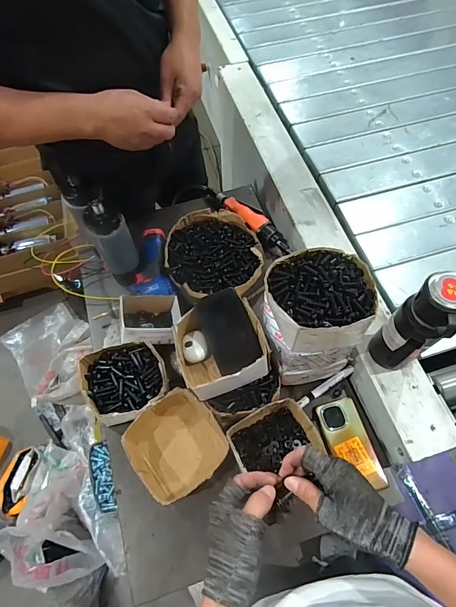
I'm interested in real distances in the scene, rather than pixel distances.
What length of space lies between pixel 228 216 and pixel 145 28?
38.7 cm

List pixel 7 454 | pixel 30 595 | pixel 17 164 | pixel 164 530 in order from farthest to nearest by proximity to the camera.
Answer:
pixel 17 164
pixel 7 454
pixel 30 595
pixel 164 530

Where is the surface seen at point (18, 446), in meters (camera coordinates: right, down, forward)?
(-0.754, 0.514, 1.310)

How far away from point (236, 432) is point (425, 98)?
3.470ft

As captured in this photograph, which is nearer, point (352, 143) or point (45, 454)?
point (352, 143)

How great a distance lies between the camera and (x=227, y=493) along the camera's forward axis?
44.7 cm

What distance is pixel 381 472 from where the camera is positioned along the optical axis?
2.110 ft

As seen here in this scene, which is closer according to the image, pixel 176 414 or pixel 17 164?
pixel 176 414

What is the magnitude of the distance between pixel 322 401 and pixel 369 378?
0.101 m

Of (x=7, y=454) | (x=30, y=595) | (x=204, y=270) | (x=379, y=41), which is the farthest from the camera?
(x=7, y=454)

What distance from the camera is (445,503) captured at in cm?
91.3

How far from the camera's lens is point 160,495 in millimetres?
637

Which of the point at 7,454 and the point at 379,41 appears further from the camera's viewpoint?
the point at 7,454

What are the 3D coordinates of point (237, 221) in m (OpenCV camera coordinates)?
(0.022, -0.192, 0.849)

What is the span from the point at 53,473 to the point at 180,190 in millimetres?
987

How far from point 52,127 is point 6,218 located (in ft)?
3.304

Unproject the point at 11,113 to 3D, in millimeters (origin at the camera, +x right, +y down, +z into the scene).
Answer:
(-326, -287, 549)

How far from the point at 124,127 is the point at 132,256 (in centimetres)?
26.8

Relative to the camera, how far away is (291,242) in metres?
0.898

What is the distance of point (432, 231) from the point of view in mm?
819

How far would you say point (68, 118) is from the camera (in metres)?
0.567

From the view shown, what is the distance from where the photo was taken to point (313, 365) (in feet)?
2.086

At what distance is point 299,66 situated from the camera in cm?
119.7
